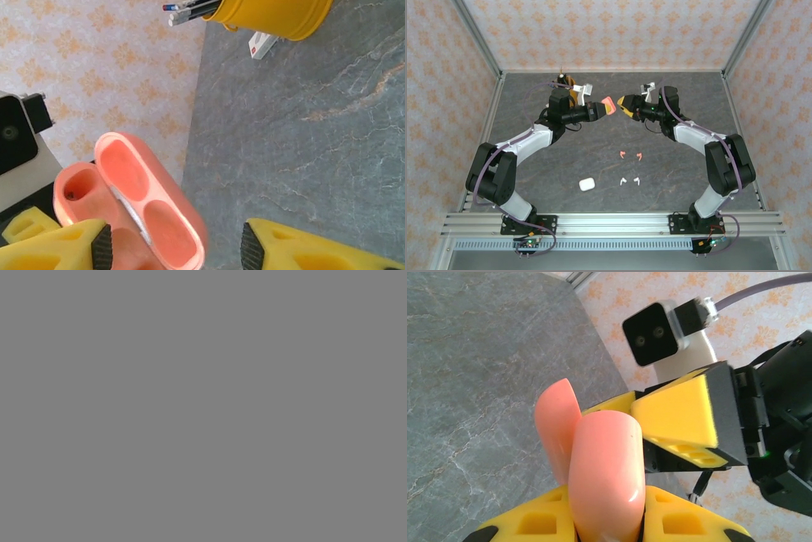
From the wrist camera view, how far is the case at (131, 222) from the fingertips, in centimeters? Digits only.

3.7

